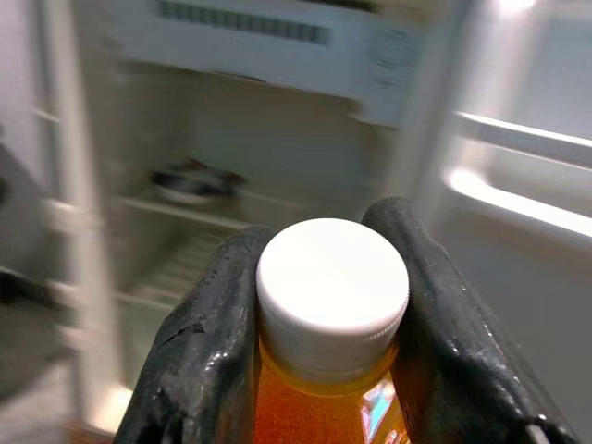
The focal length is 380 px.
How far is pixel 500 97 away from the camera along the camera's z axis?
25.0 cm

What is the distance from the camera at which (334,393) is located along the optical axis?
70mm

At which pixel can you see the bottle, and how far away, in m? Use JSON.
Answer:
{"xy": [327, 319], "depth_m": 0.062}

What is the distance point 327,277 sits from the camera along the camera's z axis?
2.65 inches

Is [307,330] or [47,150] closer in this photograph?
[307,330]

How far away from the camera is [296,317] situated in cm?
6.3

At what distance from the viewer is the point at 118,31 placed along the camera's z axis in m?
0.475

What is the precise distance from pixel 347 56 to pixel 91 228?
430 mm

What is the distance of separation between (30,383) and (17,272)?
490 mm

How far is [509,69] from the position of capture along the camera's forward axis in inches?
9.51

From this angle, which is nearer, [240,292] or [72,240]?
[240,292]

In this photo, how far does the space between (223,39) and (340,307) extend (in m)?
0.471

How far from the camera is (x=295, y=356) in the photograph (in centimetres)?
6.8

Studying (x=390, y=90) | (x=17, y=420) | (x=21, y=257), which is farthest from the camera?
(x=17, y=420)

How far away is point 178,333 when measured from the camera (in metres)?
0.060

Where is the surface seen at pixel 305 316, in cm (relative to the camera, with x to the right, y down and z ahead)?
(0.2, 1.6, 6.2)

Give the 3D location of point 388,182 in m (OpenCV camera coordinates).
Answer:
(0.093, -0.036, 0.366)

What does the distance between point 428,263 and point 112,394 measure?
79.8 cm
